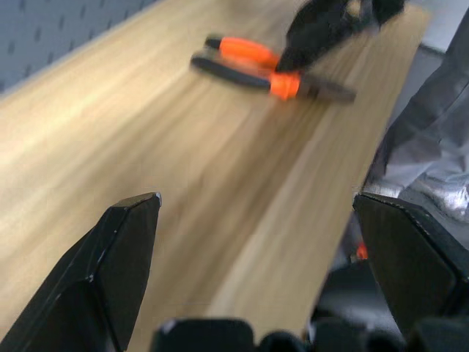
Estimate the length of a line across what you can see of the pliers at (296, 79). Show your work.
Actual size ≈ 15.7 cm
Endpoints: (205, 49), (353, 99)
Size in the image = √((353 - 205)² + (99 - 49)²) = 156 px
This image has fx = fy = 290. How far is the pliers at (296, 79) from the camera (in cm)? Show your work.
Depth = focal length · actual size / size in the image = 290 · 15.7 / 156 = 29.2 cm
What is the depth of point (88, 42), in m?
0.280
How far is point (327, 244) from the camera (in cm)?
20.5
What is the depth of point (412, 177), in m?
0.803
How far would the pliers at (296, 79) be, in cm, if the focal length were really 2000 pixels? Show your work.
Depth = focal length · actual size / size in the image = 2000 · 15.7 / 156 = 201.3 cm
